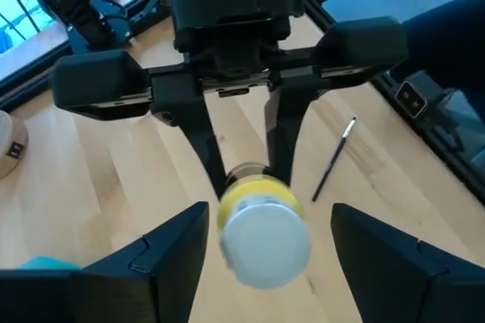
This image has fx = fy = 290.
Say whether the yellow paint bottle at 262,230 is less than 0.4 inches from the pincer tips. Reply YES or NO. NO
